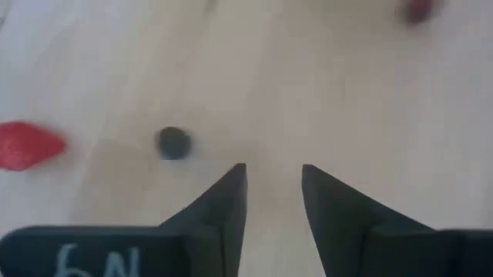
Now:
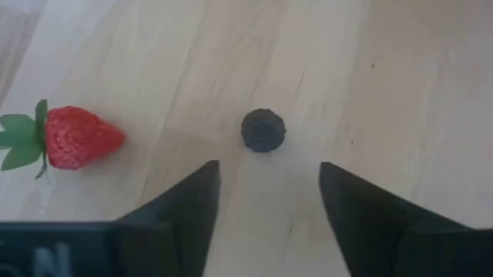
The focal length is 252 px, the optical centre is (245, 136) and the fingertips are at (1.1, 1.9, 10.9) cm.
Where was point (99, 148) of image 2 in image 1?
[41, 154]
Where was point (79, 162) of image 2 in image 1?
[24, 165]
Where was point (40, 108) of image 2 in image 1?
out of view
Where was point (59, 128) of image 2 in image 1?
[5, 140]
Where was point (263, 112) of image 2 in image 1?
[170, 130]
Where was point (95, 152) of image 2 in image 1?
[37, 157]
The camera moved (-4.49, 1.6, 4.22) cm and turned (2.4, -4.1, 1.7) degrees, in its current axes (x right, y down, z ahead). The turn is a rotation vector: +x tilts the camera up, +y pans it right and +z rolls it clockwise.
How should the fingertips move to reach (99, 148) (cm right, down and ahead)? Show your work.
Same point in image 1: (41, 154)
Lens distortion: small
Corrected for the turn = (41, 154) rotated by (-2.4, 4.1, -1.7) degrees = (69, 169)
Shift in x = 69 − 99 = -30 px
Pixels from centre = 69 − 245 = -176 px
Depth = (focal length × move right − pixels from centre × move ahead) / shift = (252 × (-4.49) − (-176) × 4.22) / (-30) = (-1131.48 − (-742.72)) / (-30) = -388.76 / (-30) = 13.0 cm
Right of the camera = (x − centre x) × depth / focal length = (99 − 245) × 13.0 / 252 = -7.5 cm
Down from the camera = (y − centre y) × depth / focal length = (148 − 136) × 13.0 / 252 = 0.6 cm
Offset = (right, down, depth) − fingertips = (-7.5, 0.6, 13.0) − (1.1, 1.9, 10.9) = (-8.6, -1.3, 2.1) cm
Between the fingers? no
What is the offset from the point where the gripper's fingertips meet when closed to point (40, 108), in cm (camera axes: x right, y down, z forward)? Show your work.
Same point in image 1: out of view, so can't triangulate
Depth by eye ≈ 14.0 cm
Right of the camera = (x − centre x) × depth / focal length = (40 − 245) × 14.0 / 252 = -11.4 cm
Down from the camera = (y − centre y) × depth / focal length = (108 − 136) × 14.0 / 252 = -1.6 cm
Offset = (right, down, depth) − fingertips = (-11.4, -1.6, 14.0) − (1.1, 1.9, 10.9) = (-12.5, -3.5, 3.1) cm
Between the fingers? no
